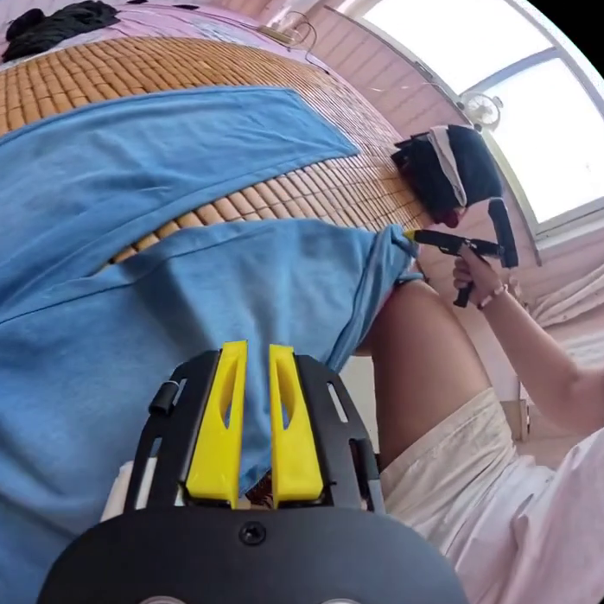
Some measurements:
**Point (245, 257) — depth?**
Its depth is about 8.9 inches.

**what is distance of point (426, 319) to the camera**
The depth is 14.3 inches.

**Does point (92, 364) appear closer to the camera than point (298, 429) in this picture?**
Nope

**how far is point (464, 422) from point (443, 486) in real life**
About 3.2 inches.

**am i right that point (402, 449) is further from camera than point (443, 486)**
Yep

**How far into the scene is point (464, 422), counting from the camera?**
The camera is 9.5 inches from point (464, 422).

